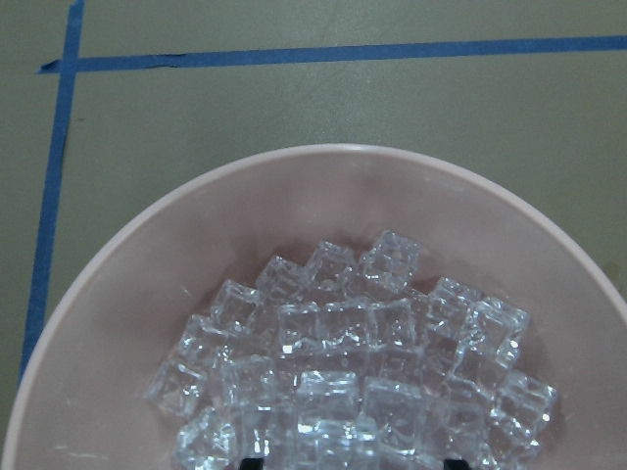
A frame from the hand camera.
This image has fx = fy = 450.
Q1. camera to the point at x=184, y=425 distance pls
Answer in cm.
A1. Around 19.6 cm.

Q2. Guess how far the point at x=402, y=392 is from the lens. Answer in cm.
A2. Somewhere near 18.5 cm.

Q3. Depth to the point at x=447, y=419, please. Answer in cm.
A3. Maybe 18.5 cm.

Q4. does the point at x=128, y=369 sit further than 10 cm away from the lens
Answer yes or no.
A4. yes

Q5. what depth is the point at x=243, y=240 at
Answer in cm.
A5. Somewhere near 20.0 cm.

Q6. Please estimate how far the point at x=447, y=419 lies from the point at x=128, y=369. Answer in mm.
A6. roughly 133 mm

